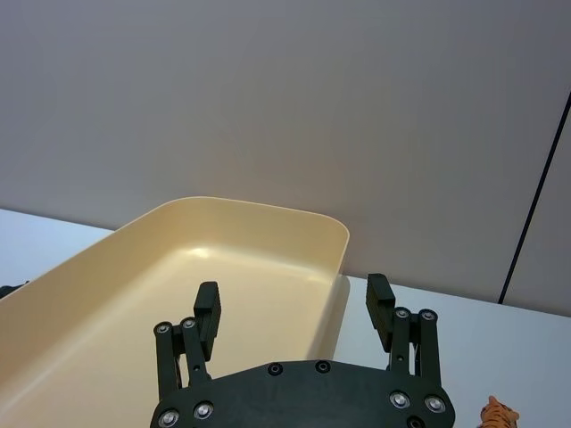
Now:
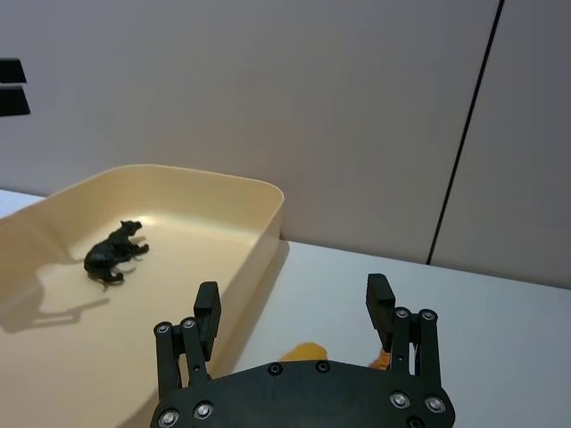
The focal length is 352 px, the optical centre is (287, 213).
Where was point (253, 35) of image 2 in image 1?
[322, 69]
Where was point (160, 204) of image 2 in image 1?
[215, 236]
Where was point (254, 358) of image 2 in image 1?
hidden
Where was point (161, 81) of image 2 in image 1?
[224, 115]
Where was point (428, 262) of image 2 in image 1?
[500, 301]
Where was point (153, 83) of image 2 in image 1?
[216, 116]
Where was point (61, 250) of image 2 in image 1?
[121, 283]
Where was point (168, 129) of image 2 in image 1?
[227, 162]
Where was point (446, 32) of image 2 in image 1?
[531, 63]
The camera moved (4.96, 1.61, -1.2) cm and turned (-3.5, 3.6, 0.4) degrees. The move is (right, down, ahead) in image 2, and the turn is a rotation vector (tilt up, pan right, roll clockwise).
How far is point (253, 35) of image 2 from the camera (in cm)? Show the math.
Match in image 1: (322, 69)
Lens distortion: small
With the camera's turn undone = (322, 69) rotated by (3.5, -3.6, -0.4) degrees = (299, 44)
Parallax in x = 299 - 253 = 46 px
Pixels from centre = 299 - 287 = 12 px
Depth = (focal length * move right - pixels from centre * move ahead) / parallax = (352 * 4.96 - 12 * (-1.2)) / 46 = (1745.92 - (-14.4)) / 46 = 1760.32 / 46 = 38.3 cm
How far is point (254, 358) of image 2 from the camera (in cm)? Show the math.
Match in image 1: hidden, so can't triangulate
Depth ~ 31.3 cm
